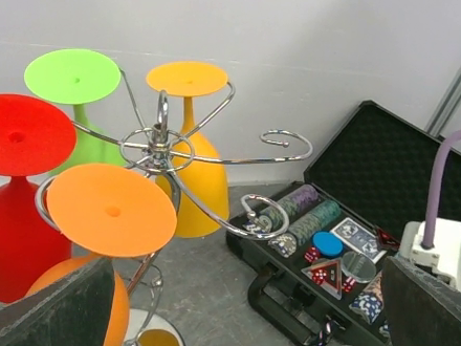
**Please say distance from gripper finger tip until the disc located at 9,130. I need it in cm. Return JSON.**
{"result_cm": 23.0}

